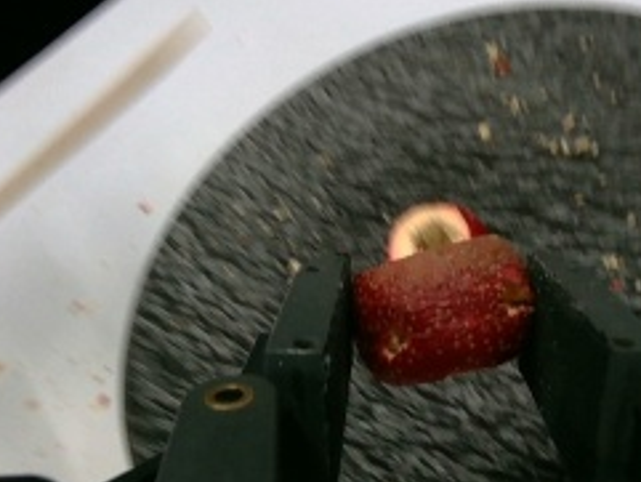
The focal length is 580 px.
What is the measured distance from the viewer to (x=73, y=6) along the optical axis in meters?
0.551

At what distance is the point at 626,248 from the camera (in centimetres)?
14.5

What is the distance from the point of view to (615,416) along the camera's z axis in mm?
68

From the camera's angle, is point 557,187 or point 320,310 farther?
point 557,187

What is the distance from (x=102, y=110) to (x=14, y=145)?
7.2 cm

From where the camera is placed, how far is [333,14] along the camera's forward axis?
31.3 centimetres

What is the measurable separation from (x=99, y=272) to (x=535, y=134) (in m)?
0.195

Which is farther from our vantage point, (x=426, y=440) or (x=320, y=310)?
(x=426, y=440)

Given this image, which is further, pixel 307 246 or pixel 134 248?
pixel 134 248

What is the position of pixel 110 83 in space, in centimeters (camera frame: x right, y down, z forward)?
(-13.2, -10.0, 38.9)

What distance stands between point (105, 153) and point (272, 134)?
140mm

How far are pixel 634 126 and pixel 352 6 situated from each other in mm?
187

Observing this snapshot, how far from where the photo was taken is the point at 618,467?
0.069m

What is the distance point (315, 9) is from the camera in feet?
1.070

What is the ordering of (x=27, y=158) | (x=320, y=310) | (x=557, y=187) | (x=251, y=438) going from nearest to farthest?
(x=251, y=438) < (x=320, y=310) < (x=557, y=187) < (x=27, y=158)

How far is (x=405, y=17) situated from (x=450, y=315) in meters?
0.227

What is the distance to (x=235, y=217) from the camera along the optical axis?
22.1 cm

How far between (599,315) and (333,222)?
0.446 feet

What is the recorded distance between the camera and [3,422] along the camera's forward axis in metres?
0.239

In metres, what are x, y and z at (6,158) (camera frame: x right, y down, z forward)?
(-0.195, -0.051, 0.391)

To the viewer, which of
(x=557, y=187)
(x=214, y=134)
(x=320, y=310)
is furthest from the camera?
(x=214, y=134)

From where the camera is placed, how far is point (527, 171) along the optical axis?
0.582ft

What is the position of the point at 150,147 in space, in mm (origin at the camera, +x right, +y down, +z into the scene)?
(-88, -49, 317)
